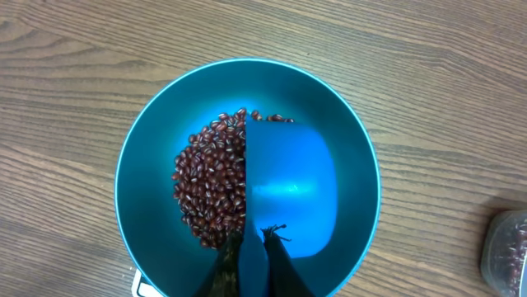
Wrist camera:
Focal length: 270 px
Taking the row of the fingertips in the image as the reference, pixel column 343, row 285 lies below it.
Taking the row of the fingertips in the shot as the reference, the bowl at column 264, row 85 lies above it.
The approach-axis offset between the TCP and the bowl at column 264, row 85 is 12.8 cm.
